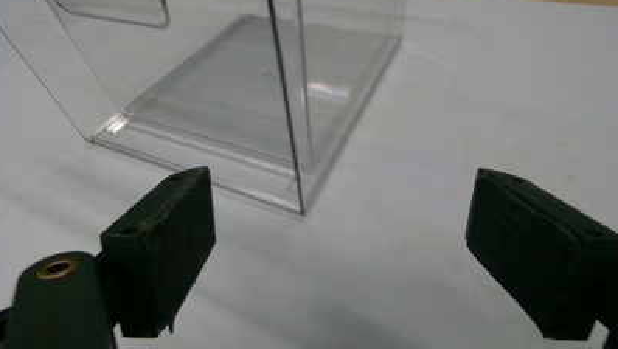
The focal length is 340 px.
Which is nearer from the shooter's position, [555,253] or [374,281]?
[555,253]

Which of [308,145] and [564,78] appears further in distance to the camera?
[564,78]

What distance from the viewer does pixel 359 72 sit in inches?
7.37

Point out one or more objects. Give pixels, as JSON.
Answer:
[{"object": "clear box", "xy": [241, 89]}]

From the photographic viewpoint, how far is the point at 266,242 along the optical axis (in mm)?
161

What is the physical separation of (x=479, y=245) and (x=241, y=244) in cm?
10.6

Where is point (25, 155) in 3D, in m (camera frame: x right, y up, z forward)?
(-0.181, 0.012, 0.216)

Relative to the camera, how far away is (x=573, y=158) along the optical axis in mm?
181

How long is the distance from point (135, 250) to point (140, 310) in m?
0.014

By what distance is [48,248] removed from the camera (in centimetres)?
16.8

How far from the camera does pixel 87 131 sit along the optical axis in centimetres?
21.0

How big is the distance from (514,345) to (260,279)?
0.103m

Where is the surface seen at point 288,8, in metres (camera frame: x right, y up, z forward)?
(-0.006, 0.049, 0.100)

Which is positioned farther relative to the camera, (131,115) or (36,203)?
(131,115)

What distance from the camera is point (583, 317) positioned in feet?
0.223

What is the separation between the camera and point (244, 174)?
0.629 ft

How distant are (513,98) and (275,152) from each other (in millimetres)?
159

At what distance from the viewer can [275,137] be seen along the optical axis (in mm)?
210
